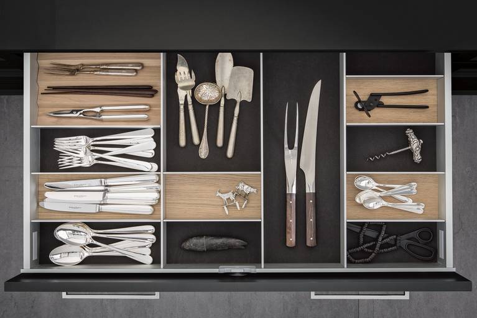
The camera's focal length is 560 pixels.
distance camera to the spoon located at column 82, row 253 - 111 centimeters.
viewer distance to the spot at pixel column 36, row 110 - 112 centimeters.
the carving knife located at column 311, row 162 depth (from camera) - 112 centimeters.
depth of the spot at pixel column 142, row 122 - 113 centimeters.
sensor-to-spot at pixel column 75, row 245 distance - 112 centimeters.
Distance (the carving knife located at column 311, row 162, the spoon located at column 82, row 253) - 49 centimeters.
range the spot at pixel column 75, row 245 to the spot at pixel column 144, row 101 - 32 centimeters.
